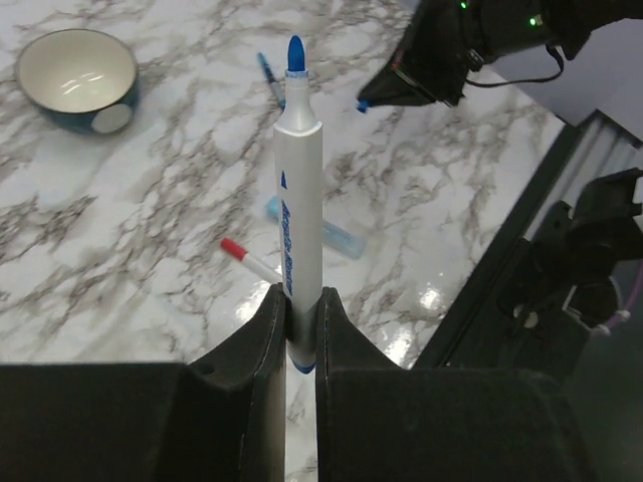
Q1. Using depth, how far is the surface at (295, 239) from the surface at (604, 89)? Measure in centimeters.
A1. ~69.9 cm

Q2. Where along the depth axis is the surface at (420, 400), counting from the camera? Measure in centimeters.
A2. Close to 3.2 cm.

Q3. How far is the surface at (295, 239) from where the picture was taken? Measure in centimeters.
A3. It's roughly 11.5 cm from the lens.

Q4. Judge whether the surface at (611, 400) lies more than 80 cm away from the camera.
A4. nope

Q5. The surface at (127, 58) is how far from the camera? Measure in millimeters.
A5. Approximately 426 mm.

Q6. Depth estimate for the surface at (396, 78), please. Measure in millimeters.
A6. Approximately 363 mm.

